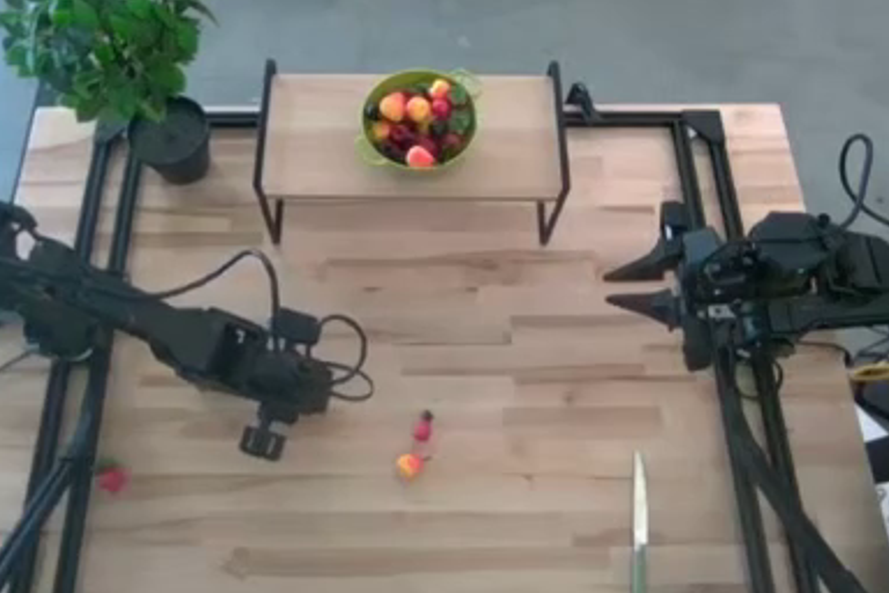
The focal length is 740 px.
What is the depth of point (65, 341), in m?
0.883
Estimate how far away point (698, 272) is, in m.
0.756
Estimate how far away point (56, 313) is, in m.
0.874
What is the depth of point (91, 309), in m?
0.697
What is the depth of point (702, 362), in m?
0.780
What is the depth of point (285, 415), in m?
0.912
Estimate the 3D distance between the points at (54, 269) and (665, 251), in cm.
63.5
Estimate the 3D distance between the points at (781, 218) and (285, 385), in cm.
53.1
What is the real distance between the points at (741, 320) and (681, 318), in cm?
18.1
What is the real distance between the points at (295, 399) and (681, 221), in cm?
47.3
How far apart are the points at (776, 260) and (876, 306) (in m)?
0.271
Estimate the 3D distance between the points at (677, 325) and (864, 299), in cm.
18.5
